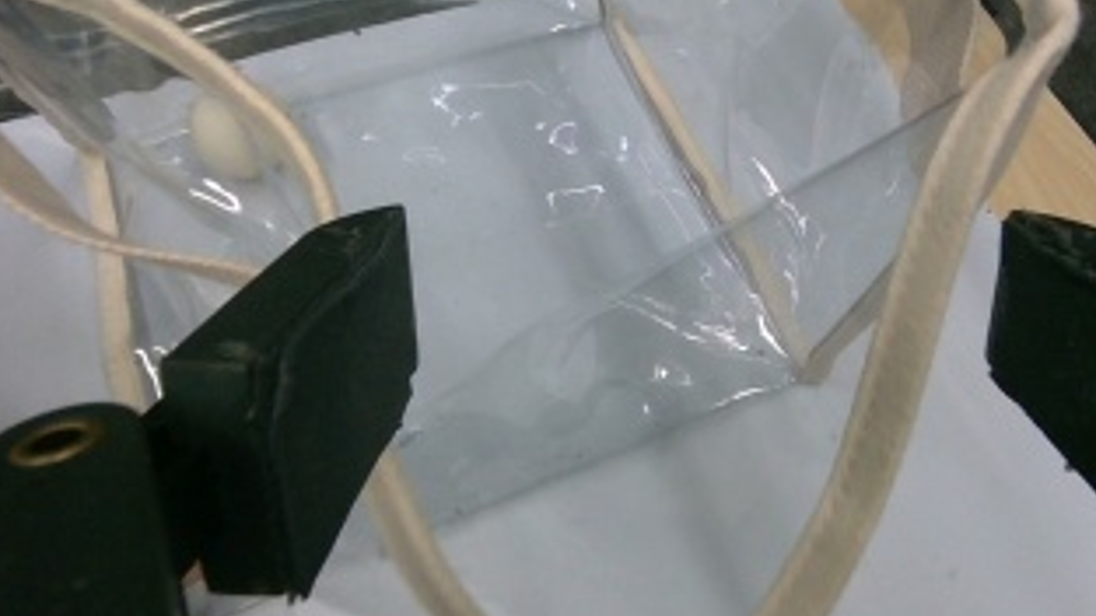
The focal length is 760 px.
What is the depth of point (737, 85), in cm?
37.8
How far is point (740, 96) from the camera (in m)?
0.375
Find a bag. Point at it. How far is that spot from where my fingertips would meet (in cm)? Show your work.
Where the fingertips would meet: pixel (699, 250), depth ≈ 11.2 cm
Bag: pixel (583, 75), depth ≈ 37.3 cm
Ahead = object depth − fingertip depth = 37.3 − 11.2 = 26.1 cm
Right of the fingertips ≈ -3.6 cm
Down from the fingertips ≈ -7.0 cm
Total distance = √(ahead² + right² + down²) = √(26.1² + (-3.6)² + (-7.0)²) = 27.3 cm
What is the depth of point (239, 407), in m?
0.062
